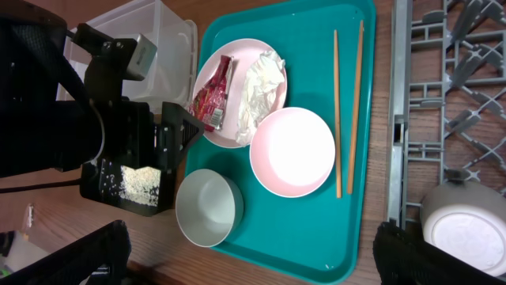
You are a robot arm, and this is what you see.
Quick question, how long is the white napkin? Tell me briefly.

End to end, the white napkin spans about 5.8 in.

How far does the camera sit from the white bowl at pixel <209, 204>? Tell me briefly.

The white bowl at pixel <209, 204> is at a depth of 17.8 in.

